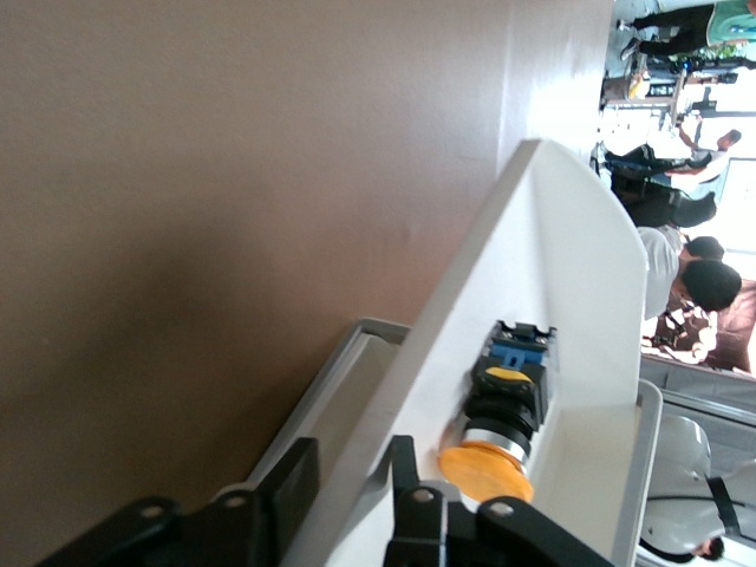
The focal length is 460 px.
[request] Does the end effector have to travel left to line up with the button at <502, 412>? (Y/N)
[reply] N
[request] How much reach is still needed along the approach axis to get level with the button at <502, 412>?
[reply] It's 3.2 cm.
